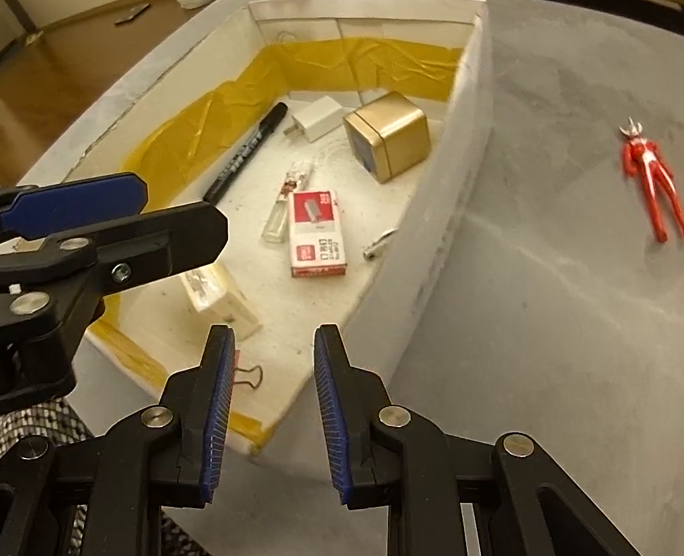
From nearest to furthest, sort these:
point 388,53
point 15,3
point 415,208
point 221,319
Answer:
point 415,208, point 221,319, point 388,53, point 15,3

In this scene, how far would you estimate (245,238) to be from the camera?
1.072 ft

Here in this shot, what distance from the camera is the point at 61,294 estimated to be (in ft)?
0.225

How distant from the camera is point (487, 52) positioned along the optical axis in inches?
9.44

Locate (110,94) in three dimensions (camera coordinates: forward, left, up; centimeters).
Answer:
(56.3, 37.9, 30.3)

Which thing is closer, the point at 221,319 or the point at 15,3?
the point at 221,319

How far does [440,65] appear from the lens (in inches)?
11.44

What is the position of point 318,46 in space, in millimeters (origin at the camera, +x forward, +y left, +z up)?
(327, 15, 204)

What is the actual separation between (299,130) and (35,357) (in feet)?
1.159

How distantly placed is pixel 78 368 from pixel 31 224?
23.1cm

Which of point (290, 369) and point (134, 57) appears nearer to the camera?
point (290, 369)

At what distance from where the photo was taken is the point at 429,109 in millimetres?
333

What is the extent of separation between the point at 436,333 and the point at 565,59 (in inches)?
13.24

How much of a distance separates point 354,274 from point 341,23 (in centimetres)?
20.4

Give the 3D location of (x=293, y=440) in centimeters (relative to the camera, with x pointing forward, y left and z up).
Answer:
(14.0, 1.5, -5.9)

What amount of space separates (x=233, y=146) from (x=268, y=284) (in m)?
0.151

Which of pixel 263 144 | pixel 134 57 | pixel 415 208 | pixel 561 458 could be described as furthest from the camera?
pixel 134 57

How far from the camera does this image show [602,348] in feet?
0.720

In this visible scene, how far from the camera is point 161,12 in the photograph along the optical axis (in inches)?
83.86

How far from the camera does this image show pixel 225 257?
1.049ft

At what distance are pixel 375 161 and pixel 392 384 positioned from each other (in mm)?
160

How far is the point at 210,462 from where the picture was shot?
0.234 ft

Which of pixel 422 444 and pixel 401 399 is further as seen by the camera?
pixel 401 399
